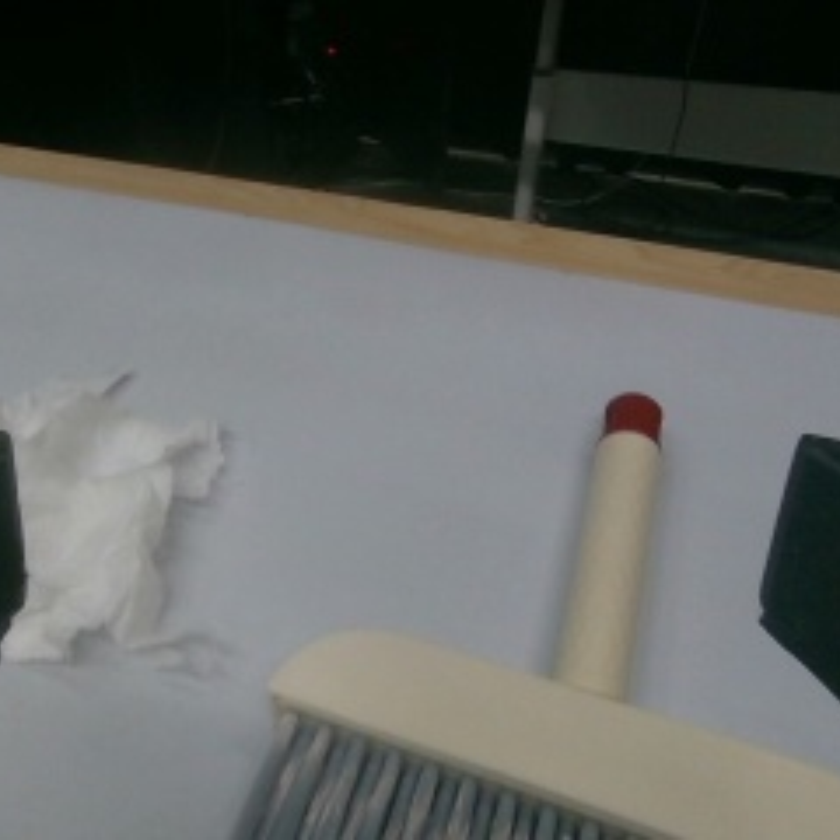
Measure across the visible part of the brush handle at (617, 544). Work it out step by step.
Actual size ≈ 2.0 cm
Edges: (583, 539), (645, 549)
Size in the image = √((645 − 583)² + (549 − 539)²) = 63 px
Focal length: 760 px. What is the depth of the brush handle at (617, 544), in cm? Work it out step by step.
Depth = focal length × actual size / size in the image = 760 × 2.0 / 63 = 24.1 cm
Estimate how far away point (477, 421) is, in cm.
32.3
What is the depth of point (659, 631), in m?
0.239
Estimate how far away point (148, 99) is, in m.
1.557
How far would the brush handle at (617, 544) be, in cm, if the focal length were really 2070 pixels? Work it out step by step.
Depth = focal length × actual size / size in the image = 2070 × 2.0 / 63 = 65.7 cm
